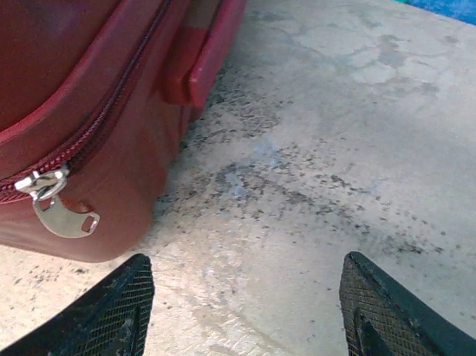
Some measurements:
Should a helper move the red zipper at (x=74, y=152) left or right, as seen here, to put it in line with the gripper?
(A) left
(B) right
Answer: B
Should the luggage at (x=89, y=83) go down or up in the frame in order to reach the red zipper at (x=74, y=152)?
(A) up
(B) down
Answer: B
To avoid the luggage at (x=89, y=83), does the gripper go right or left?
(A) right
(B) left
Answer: A
